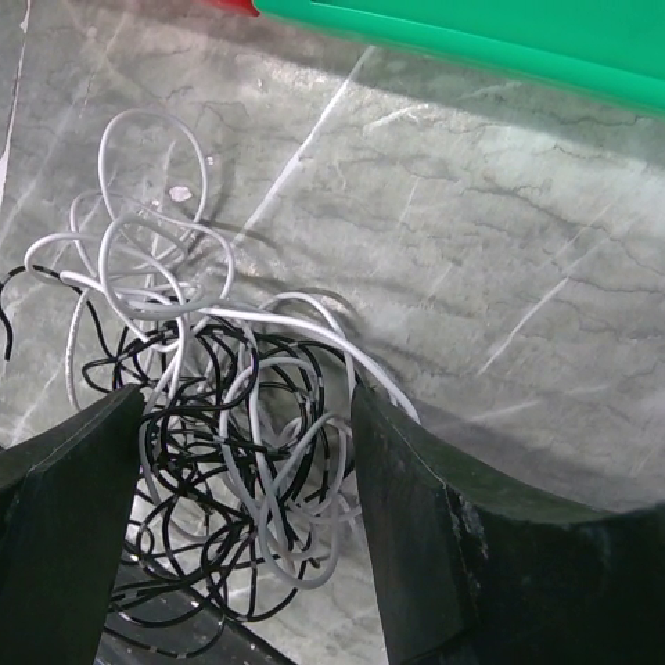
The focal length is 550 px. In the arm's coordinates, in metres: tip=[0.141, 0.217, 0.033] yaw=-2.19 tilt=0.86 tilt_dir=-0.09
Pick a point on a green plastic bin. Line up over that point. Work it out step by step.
Green plastic bin: at (631, 51)
Going straight down, the gripper lands at: (252, 395)
Offset right in the picture ≈ 0.080 m
Offset up in the picture ≈ 0.073 m
Picture right, in the arm's axes = (cos(yaw), sin(yaw)) = (cos(-2.19), sin(-2.19)) = (-0.580, -0.814)
Picture up, in the arm's axes = (-sin(yaw), cos(yaw)) = (0.814, -0.580)
Move = offset right × picture right + offset up × picture up = 0.080 × (-0.580, -0.814) + 0.073 × (0.814, -0.580) = (0.013, -0.107) m
Target = tip + move = (0.141, 0.217) + (0.013, -0.107) = (0.154, 0.110) m
Length of the move = √(0.013² + (-0.107)²) = 0.108 m
Lined up before the move (within 0.02 m)? 0.108 ≥ 0.02, so no
